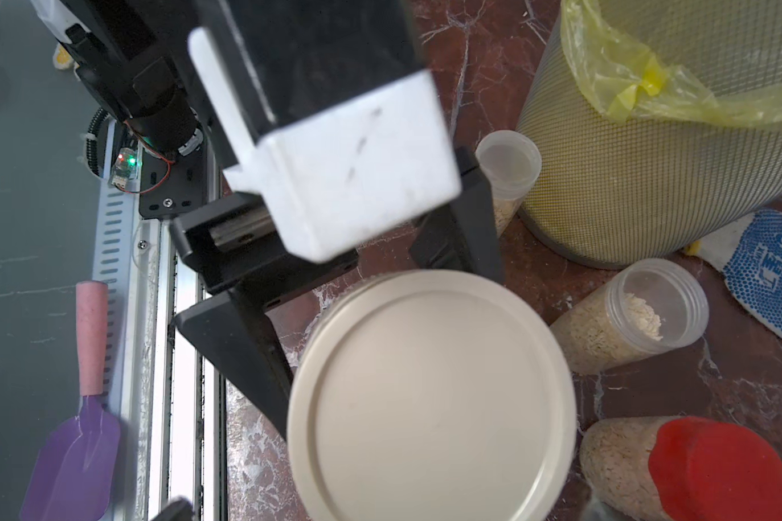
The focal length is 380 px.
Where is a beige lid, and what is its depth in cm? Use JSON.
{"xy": [434, 410], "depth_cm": 10.7}
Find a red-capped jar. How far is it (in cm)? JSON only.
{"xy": [692, 474], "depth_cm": 23.8}
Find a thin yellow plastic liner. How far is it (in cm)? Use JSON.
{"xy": [639, 90], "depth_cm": 23.2}
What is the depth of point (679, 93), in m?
0.218
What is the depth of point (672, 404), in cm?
37.9
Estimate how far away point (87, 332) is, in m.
0.366
